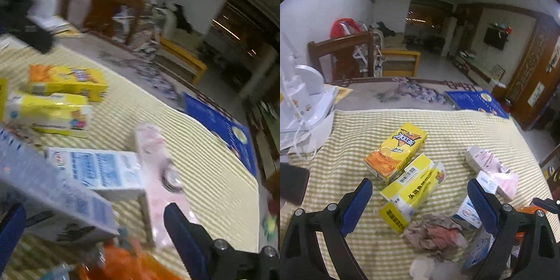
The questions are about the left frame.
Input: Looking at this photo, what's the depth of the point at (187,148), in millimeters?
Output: 361 millimeters
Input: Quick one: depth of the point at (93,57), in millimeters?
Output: 449 millimeters
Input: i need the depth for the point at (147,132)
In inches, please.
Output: 9.7 inches
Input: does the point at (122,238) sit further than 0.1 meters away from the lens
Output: Yes
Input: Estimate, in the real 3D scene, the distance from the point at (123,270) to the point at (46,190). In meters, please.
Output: 0.086 meters
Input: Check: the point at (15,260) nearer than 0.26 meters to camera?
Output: Yes
